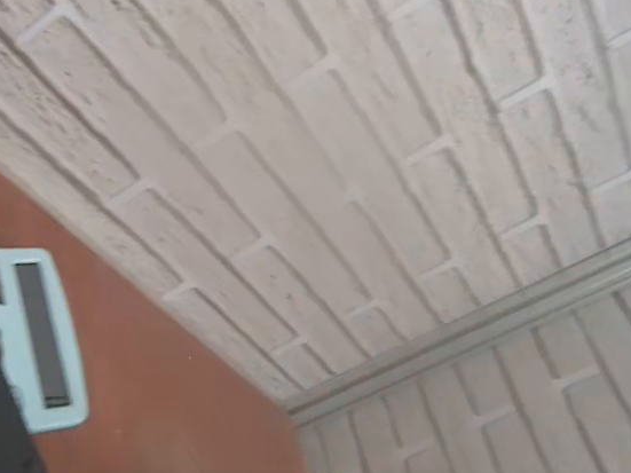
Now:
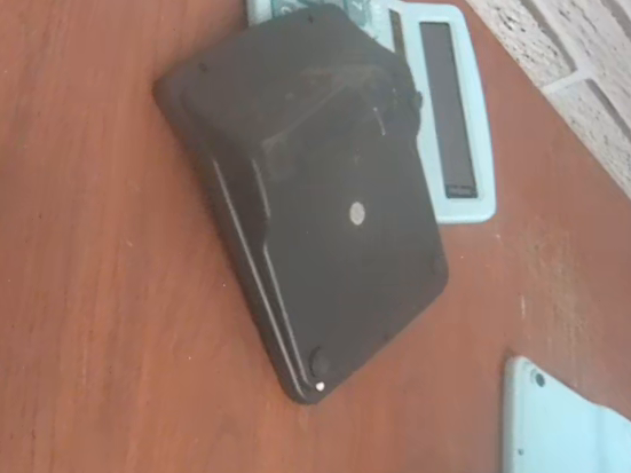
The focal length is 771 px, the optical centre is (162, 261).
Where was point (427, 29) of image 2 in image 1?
[21, 269]
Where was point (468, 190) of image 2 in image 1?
[63, 400]
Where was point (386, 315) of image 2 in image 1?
out of view
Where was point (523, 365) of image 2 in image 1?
out of view
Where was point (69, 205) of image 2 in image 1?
out of view
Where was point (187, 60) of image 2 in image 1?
out of view
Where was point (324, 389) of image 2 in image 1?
out of view
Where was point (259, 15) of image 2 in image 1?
out of view
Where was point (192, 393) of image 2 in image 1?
out of view
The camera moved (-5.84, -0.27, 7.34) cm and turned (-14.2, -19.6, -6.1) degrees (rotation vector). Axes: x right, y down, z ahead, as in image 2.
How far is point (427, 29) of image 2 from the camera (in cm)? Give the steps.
Same point in image 1: (21, 269)
Lens distortion: small, but non-square pixels can throw off triangulation
Depth ≈ 42.2 cm
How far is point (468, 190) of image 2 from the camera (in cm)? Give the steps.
Same point in image 1: (63, 400)
Lens distortion: small, but non-square pixels can throw off triangulation
Depth ≈ 40.7 cm
